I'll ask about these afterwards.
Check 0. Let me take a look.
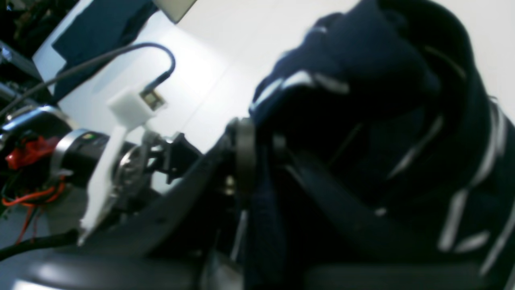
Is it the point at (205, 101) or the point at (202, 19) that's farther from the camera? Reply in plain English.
Farther: the point at (202, 19)
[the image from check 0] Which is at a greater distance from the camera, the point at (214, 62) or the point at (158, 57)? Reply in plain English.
the point at (158, 57)
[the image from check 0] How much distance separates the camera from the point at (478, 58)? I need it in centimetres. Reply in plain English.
The point at (478, 58) sits about 22.1 centimetres away.
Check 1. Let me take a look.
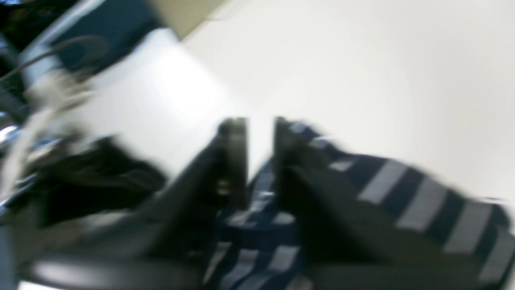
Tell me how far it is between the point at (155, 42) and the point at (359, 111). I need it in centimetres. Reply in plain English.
That's roughly 51.4 centimetres.
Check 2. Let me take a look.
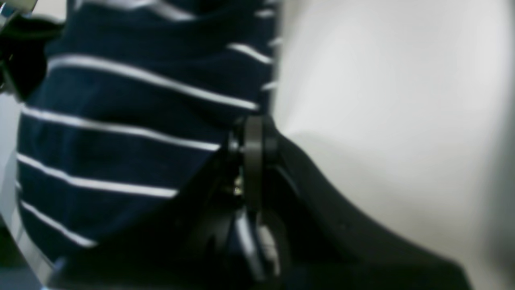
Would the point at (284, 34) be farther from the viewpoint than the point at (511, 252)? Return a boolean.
True
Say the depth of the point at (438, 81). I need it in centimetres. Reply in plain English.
I'd estimate 9.7 centimetres.
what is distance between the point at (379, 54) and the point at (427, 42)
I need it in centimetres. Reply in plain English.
About 2.0 centimetres, straight-line.
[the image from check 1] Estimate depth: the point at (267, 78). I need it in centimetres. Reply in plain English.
36.4 centimetres, roughly.
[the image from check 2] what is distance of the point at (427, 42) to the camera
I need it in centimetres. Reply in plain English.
It's roughly 10.1 centimetres from the lens.
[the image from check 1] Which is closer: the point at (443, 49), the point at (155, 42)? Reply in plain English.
Closer: the point at (443, 49)
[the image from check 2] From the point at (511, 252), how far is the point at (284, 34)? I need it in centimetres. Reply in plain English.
Roughly 14.3 centimetres.
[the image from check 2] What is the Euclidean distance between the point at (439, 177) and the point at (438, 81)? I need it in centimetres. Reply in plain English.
Somewhere around 4.2 centimetres.
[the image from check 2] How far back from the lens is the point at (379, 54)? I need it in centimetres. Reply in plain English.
Its depth is about 11.0 centimetres.
